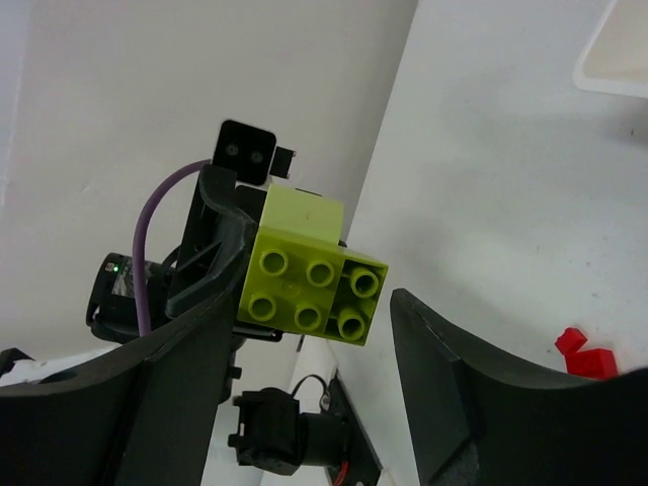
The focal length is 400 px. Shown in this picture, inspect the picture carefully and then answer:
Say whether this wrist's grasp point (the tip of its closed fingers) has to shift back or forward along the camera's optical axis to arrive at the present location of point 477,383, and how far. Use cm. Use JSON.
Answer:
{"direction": "back", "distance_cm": 8.5}

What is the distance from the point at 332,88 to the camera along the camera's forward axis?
70.4cm

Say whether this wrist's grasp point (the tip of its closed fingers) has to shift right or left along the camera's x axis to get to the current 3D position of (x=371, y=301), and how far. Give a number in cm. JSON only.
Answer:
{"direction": "right", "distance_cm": 2.2}

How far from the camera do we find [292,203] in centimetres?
16.0

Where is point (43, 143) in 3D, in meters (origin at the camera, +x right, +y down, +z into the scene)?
(-0.444, -0.161, 0.620)

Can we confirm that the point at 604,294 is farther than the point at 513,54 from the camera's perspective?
No

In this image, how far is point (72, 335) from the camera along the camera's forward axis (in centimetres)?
71.2

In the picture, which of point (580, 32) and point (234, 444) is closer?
point (580, 32)

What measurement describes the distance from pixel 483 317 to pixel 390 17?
58.4cm

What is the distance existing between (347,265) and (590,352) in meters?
0.175

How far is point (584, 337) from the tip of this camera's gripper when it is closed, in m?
0.190

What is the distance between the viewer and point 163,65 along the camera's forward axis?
632mm

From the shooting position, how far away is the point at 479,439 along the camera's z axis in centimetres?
6.4

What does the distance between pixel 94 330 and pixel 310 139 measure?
1.700 ft

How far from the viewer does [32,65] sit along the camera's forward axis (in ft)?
1.940

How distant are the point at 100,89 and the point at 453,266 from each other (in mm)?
592

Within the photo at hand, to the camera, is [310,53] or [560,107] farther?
[310,53]

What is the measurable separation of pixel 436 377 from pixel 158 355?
0.061m

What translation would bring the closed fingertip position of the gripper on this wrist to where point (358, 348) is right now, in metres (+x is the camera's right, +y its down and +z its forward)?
(0.051, 0.125, 0.412)

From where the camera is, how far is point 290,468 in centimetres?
47.4

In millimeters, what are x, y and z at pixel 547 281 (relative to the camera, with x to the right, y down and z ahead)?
(154, 25, 277)

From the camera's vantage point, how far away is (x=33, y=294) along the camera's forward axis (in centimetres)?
67.7

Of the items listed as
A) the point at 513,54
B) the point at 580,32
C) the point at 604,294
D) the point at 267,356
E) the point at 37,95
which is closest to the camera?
the point at 604,294

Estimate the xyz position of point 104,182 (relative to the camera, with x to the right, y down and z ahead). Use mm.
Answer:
(-366, -105, 656)

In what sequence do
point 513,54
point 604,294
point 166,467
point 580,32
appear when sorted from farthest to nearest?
point 513,54, point 580,32, point 604,294, point 166,467

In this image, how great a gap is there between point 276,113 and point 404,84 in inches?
8.75

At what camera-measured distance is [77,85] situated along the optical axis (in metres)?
0.611
